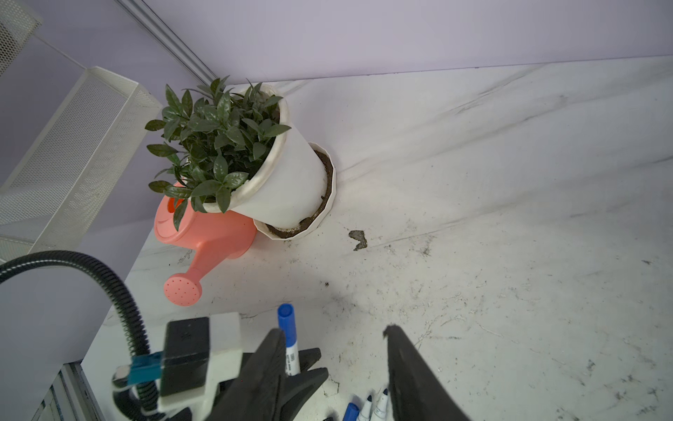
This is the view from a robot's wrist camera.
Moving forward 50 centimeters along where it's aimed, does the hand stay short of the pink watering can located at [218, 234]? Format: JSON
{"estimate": false}

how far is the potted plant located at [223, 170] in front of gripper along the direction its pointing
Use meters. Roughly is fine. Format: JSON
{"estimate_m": 0.16}

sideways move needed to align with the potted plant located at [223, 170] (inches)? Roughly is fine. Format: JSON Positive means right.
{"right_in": -4}

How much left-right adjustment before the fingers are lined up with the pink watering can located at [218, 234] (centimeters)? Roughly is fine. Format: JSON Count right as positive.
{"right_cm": -17}

